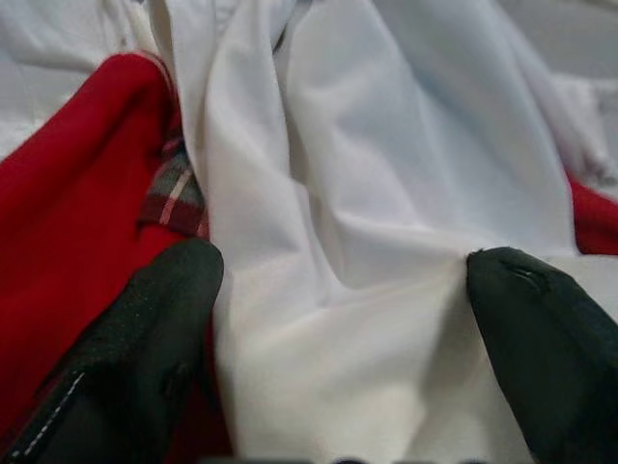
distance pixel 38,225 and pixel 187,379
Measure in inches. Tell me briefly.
Estimated: 2.6 inches.
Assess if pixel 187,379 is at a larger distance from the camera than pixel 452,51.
nope
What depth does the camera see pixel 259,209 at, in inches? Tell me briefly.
Looks like 4.0 inches.
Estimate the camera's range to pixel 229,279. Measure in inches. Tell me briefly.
3.9 inches.
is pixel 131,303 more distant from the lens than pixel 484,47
nope
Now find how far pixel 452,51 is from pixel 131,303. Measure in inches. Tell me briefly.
Somewhere around 4.3 inches.
